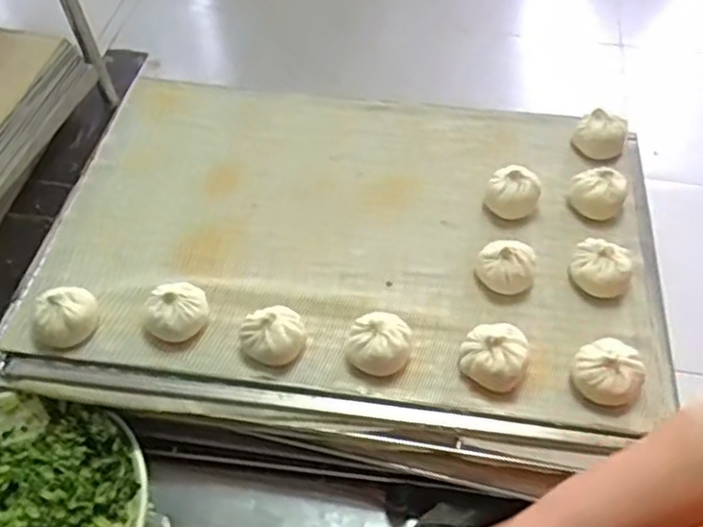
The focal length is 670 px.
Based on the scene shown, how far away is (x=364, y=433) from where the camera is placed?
590 mm

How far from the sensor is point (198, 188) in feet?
2.445

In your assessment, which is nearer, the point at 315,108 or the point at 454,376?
the point at 454,376

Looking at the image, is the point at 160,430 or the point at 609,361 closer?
the point at 609,361

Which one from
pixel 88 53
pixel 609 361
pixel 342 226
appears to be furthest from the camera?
pixel 88 53

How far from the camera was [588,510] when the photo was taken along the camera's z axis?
39.4cm

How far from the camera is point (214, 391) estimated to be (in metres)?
0.599

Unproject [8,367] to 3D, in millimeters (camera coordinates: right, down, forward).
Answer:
(-317, 96, 618)

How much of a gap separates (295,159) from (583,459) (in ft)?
1.437

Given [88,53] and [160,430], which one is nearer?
[160,430]

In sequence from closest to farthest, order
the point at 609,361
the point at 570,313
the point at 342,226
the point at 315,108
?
the point at 609,361 < the point at 570,313 < the point at 342,226 < the point at 315,108

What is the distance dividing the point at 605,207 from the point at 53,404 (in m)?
0.572

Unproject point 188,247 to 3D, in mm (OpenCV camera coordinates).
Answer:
(-172, -17, 706)

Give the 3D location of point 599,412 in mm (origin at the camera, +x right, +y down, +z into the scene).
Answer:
(213, 127, 575)

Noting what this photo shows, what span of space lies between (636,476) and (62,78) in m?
1.925

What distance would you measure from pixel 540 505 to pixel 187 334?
13.47 inches

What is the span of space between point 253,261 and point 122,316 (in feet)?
0.464

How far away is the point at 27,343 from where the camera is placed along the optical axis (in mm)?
619

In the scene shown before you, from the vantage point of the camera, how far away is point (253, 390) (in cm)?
59.8

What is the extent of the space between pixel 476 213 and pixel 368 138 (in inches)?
6.32

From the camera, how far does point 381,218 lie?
72.2 cm

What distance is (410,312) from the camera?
0.637m

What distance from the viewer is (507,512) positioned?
0.616 metres
